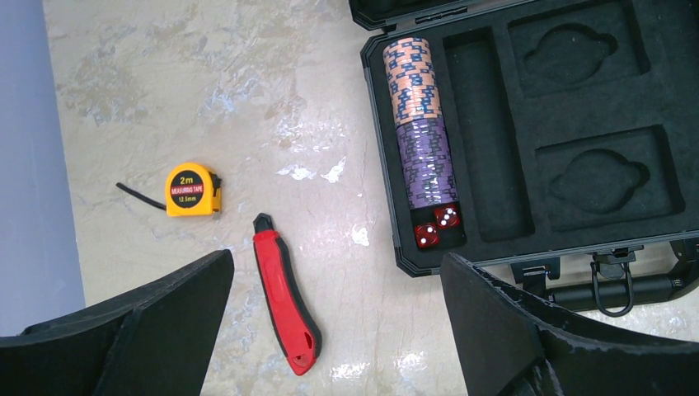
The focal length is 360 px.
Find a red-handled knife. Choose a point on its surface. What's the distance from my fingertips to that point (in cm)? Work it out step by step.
Where the fingertips would meet: pixel (336, 258), depth ≈ 14.8 cm
Red-handled knife: pixel (297, 332), depth ≈ 34.1 cm
Ahead = object depth - fingertip depth = 34.1 - 14.8 = 19.3 cm
Right of the fingertips ≈ -4.7 cm
Down from the fingertips ≈ 10.2 cm
Distance = √(ahead² + right² + down²) = √(19.3² + (-4.7)² + 10.2²) = 22.3 cm
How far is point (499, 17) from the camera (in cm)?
29.1
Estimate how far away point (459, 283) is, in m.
0.12
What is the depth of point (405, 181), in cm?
29.1
